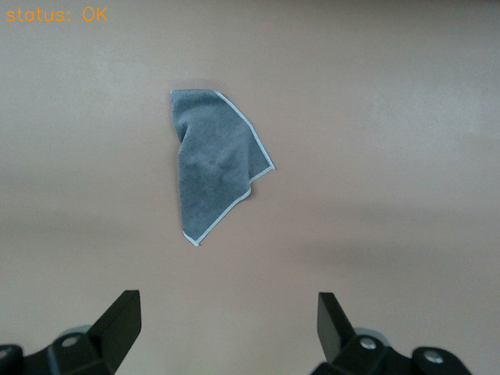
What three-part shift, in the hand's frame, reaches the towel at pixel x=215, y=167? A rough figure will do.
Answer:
The towel at pixel x=215, y=167 is 5 cm left, 5 cm up and 40 cm forward.
